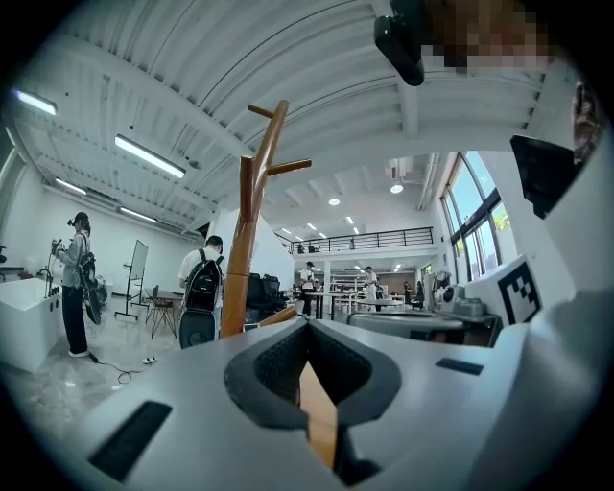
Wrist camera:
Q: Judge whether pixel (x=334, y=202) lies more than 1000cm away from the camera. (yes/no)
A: no
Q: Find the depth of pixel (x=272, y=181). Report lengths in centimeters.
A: 219.9cm
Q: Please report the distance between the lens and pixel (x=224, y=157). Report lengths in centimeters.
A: 186.8cm
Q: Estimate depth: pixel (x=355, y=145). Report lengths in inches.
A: 61.3in
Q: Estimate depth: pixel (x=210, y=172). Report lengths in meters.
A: 2.149m
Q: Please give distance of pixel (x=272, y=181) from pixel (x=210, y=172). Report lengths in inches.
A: 47.3in
